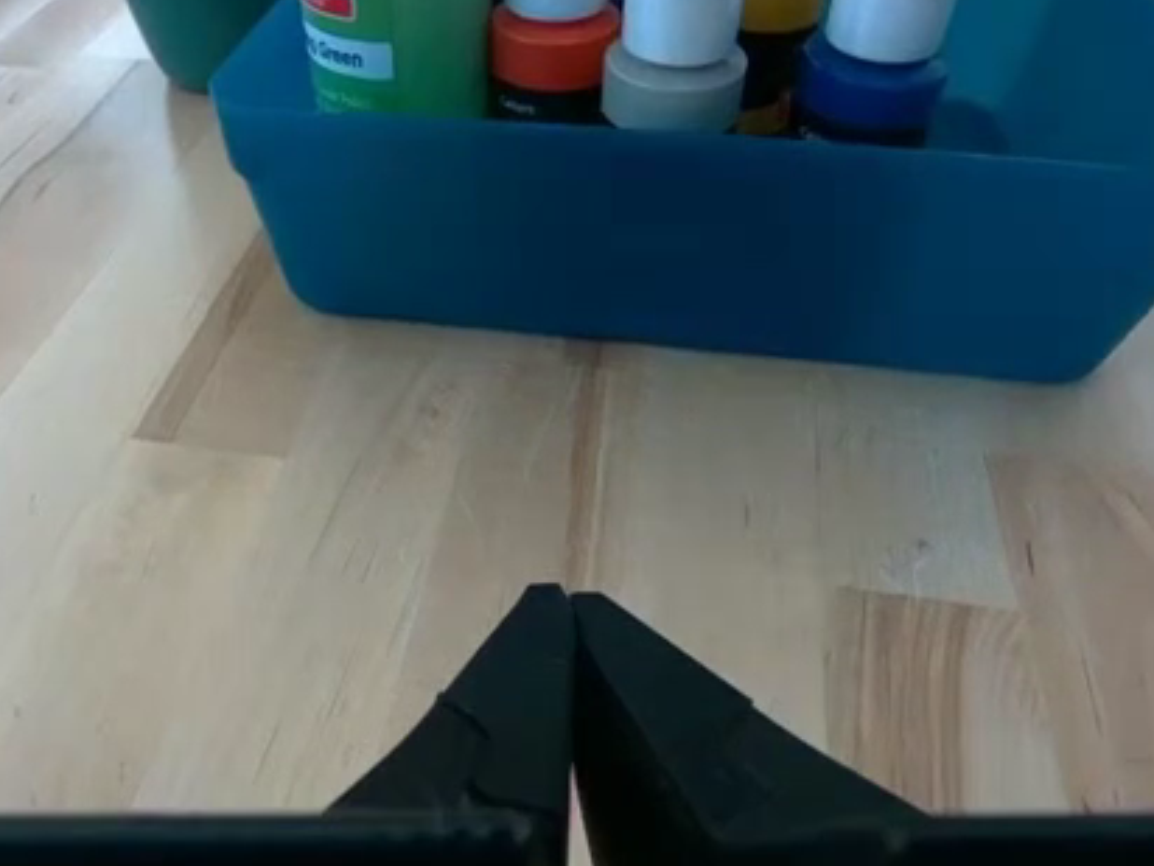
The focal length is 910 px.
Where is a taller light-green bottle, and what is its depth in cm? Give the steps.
Pixel: (393, 7)
Edge pixels: (306, 36), (485, 36)
Span in the image = 485 - 306 = 179 px
True span ≈ 4.5 cm
Distance = focal length * true span / span in the image = 910 * 4.5 / 179 = 22.9 cm
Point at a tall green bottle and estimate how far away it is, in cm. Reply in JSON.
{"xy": [180, 1], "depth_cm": 35.2}
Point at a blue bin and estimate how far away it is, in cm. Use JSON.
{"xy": [976, 253], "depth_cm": 21.5}
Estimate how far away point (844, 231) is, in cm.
21.7
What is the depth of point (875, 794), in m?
0.060
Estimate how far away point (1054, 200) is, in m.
0.201
